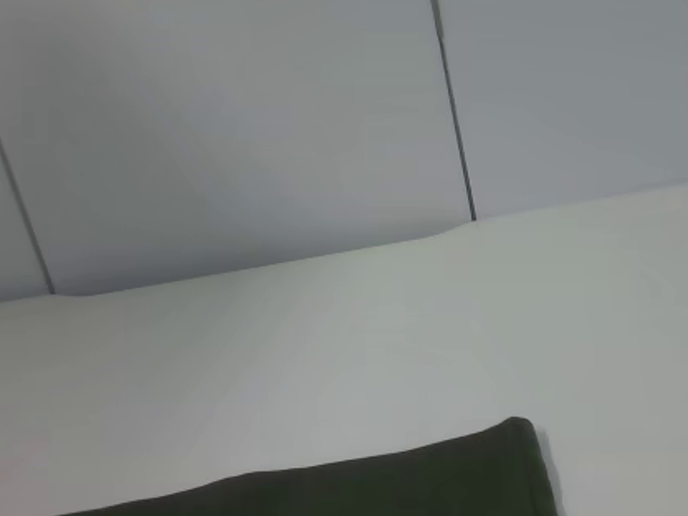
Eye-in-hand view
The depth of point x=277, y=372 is 65.1cm.
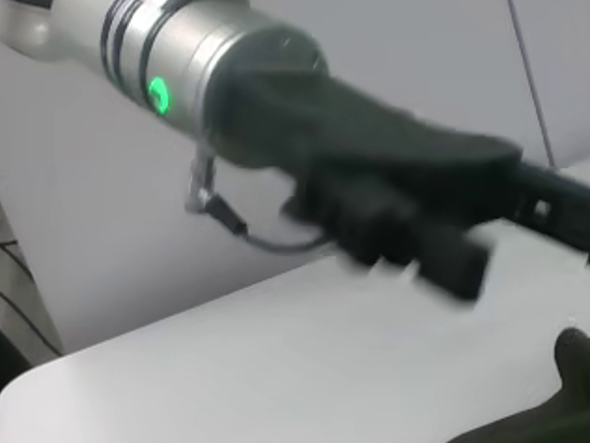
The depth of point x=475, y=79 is 81.5cm.
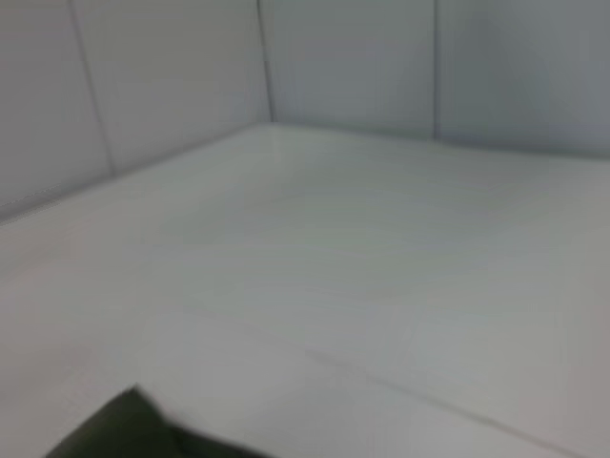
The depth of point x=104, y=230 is 74.0cm.
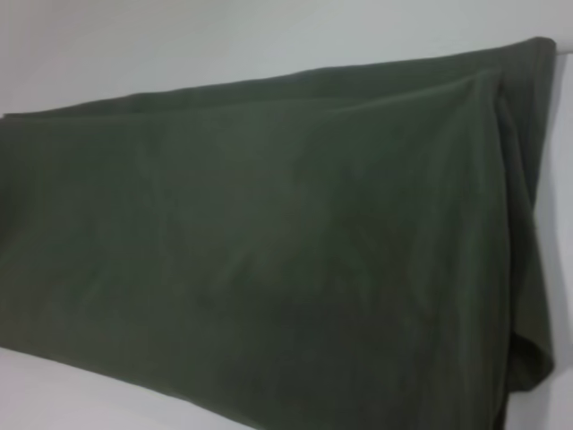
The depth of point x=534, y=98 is 30.6cm.
